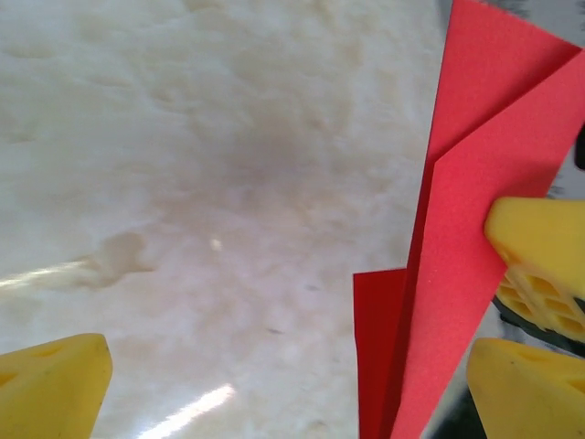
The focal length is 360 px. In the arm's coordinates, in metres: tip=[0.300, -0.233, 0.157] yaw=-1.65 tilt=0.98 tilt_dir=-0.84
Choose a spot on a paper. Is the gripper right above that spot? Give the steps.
Paper: at (462, 274)
Going straight down, the gripper lands at: (98, 321)
Error right in the image ≈ 0.055 m
Error up in the image ≈ 0.021 m
Image right, in the arm's axes = (cos(yaw), sin(yaw)) = (cos(-1.65), sin(-1.65)) = (-0.079, -0.997)
Image up, in the arm's axes = (-sin(yaw), cos(yaw)) = (0.997, -0.079)
Move = error right * image right + error up * image up = 0.055 * (-0.079, -0.997) + 0.021 * (0.997, -0.079) = (0.017, -0.056) m
New position = tip + move = (0.300, -0.233) + (0.017, -0.056) = (0.317, -0.289) m
Distance to move = sqrt(0.017^2 + (-0.056)^2) = 0.059 m
Lined up (within 0.02 m)? 0.059 >= 0.02, so no
